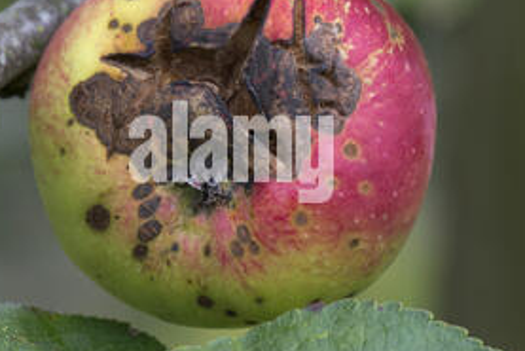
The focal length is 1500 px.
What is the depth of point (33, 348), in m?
0.28
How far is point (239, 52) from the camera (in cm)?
27.2
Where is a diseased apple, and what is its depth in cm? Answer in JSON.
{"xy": [232, 76], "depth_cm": 27.3}
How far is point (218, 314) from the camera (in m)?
0.28
